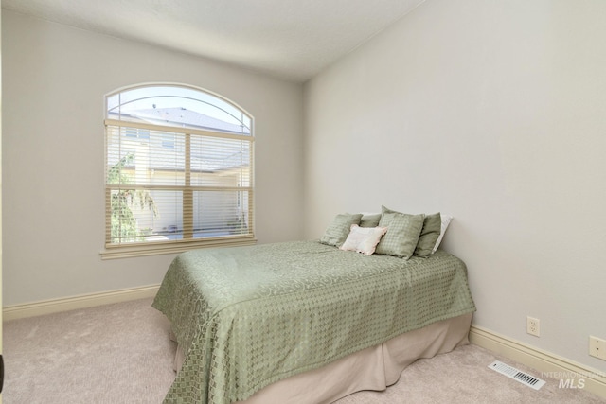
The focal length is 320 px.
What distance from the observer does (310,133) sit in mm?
4426

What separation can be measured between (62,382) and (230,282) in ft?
4.21

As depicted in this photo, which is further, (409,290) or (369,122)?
(369,122)

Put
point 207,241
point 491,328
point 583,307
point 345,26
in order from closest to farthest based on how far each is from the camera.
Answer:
point 583,307, point 491,328, point 345,26, point 207,241

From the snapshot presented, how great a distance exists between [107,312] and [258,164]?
2.30 metres

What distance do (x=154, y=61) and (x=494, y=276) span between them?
3.84 meters

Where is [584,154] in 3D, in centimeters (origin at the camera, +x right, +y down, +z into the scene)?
(168, -28, 194)

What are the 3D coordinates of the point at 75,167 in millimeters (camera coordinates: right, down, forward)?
(-2244, -336, 3201)

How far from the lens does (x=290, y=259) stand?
7.97 feet

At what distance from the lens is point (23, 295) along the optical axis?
3.00 meters

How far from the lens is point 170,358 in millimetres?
2312

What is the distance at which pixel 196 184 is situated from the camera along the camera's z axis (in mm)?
3842

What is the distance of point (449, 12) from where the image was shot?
2645 mm

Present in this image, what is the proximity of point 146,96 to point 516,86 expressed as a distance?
3.48 m

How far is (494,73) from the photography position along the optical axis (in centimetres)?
236

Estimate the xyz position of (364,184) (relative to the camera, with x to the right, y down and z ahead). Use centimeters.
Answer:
(65, -18, 348)

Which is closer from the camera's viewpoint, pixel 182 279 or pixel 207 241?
pixel 182 279

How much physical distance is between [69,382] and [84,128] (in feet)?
7.66

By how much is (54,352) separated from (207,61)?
3.20 meters

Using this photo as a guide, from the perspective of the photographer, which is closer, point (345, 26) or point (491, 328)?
point (491, 328)

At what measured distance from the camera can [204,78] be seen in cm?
384

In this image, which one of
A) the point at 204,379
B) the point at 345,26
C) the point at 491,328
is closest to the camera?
the point at 204,379

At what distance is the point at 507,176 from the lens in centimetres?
228
